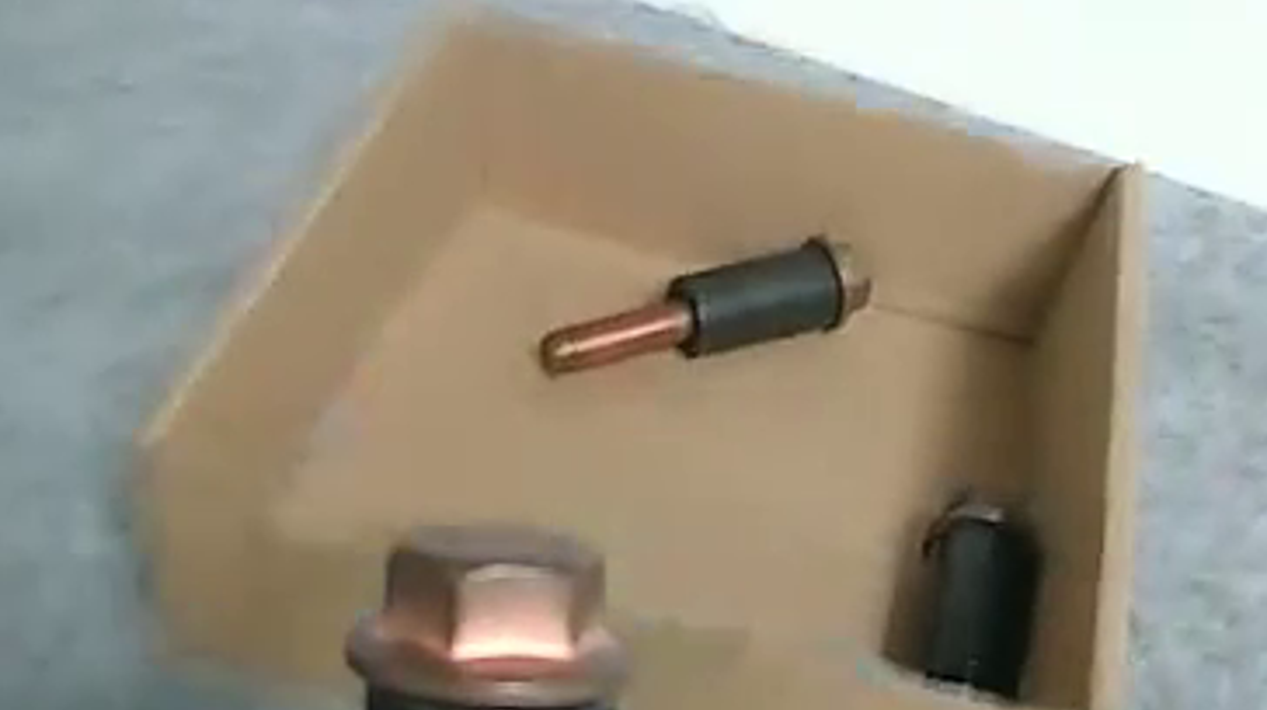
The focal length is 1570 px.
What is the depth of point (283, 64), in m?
0.407
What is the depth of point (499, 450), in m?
0.315
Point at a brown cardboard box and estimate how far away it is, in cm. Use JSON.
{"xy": [541, 172], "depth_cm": 35.6}
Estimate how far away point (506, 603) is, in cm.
11.3
